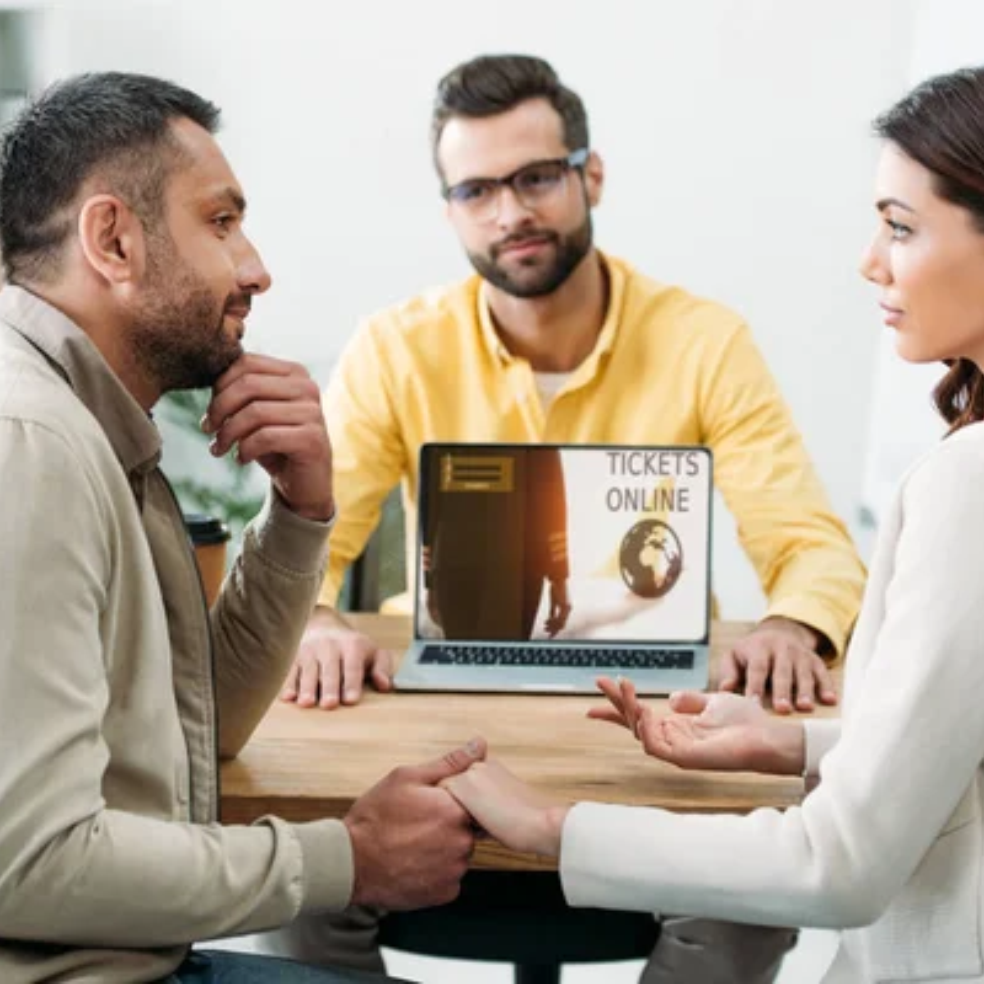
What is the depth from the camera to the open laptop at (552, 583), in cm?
222.9
